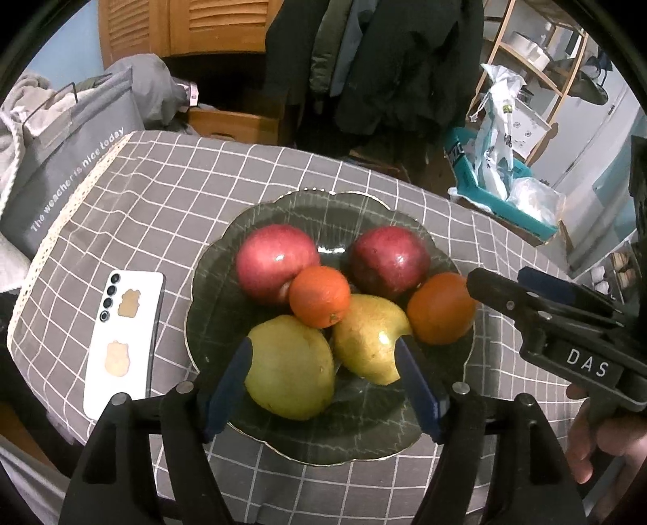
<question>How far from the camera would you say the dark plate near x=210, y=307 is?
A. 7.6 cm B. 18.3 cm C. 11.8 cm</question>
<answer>B. 18.3 cm</answer>
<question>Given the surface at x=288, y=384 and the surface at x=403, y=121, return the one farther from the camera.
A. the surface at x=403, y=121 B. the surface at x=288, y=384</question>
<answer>A. the surface at x=403, y=121</answer>
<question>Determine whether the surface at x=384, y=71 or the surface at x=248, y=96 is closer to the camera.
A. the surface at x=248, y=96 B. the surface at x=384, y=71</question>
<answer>B. the surface at x=384, y=71</answer>
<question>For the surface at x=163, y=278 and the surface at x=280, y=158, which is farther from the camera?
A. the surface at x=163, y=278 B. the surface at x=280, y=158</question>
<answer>B. the surface at x=280, y=158</answer>
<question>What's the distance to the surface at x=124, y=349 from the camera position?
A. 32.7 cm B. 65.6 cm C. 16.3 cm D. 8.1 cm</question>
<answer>C. 16.3 cm</answer>
